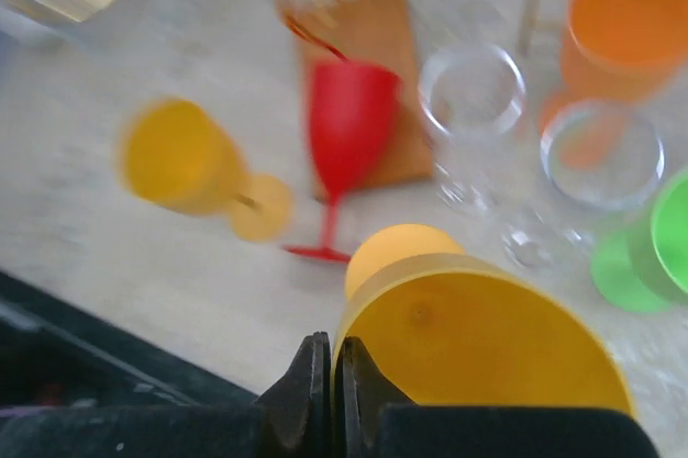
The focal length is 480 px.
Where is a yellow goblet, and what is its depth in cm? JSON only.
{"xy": [186, 170], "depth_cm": 41.6}
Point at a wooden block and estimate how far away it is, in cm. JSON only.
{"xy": [363, 24], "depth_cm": 49.7}
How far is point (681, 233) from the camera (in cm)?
29.5
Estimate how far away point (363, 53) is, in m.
0.49
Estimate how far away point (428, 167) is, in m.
0.45
